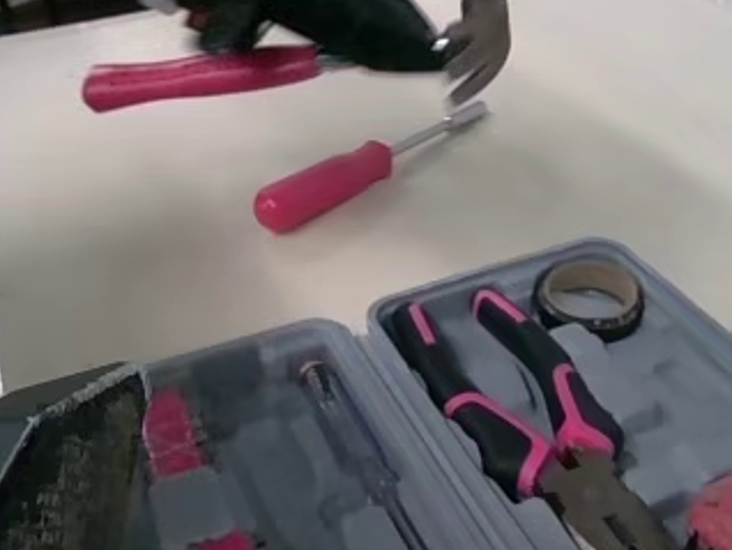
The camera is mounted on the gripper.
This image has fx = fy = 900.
- the spot at <332, 348> distance from lens (millimeters): 332
- depth reading for the spot at <645, 518> (millimeters): 262
- the spot at <664, 120> depth from viewpoint (millimeters): 509
- the spot at <394, 339> observed depth (millimeters): 339
- the spot at <578, 383> depth estimate (millimeters): 309
